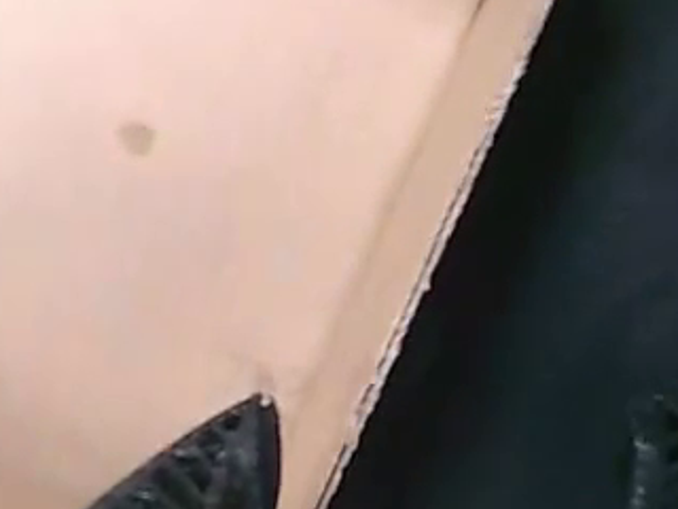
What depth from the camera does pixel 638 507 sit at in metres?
0.11

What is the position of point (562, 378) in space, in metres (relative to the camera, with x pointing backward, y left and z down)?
(-0.189, -0.045, 0.025)

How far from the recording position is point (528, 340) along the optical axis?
7.46 inches

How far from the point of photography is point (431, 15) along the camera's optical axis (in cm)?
18.8

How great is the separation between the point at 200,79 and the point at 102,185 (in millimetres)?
28

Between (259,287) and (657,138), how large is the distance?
84 millimetres

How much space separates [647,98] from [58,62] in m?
0.11

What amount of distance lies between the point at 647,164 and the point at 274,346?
82 millimetres

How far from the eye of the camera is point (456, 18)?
0.618ft

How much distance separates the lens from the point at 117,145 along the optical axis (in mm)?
186

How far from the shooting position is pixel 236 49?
0.614ft

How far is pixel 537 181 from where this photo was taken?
190mm

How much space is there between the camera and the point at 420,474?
188 mm

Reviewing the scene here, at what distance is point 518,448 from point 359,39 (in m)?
0.09

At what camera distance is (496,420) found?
0.619 ft

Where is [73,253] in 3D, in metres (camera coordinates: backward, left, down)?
(-0.186, 0.051, 0.000)

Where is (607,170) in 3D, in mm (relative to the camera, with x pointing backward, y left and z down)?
(-191, -53, -17)

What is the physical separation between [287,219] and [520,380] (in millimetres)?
56
